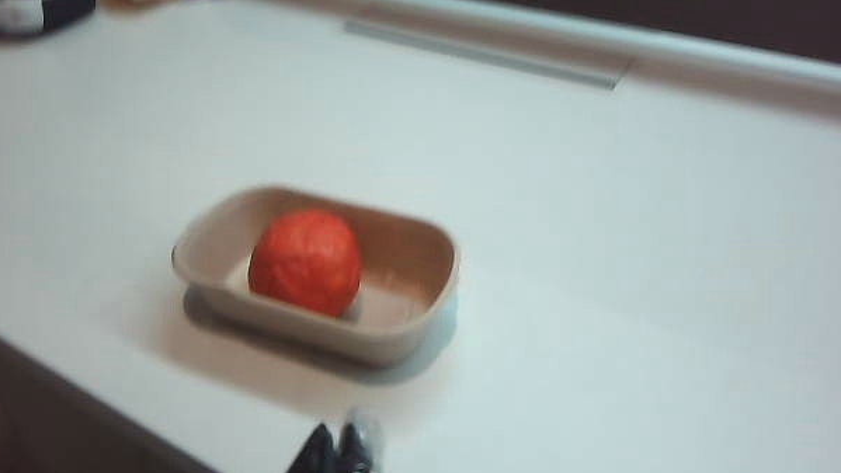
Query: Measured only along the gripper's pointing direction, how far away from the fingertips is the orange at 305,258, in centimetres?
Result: 24.6 centimetres
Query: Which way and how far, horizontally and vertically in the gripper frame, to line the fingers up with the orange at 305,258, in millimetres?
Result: left: 54 millimetres, then down: 159 millimetres
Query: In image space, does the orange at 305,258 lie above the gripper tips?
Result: yes
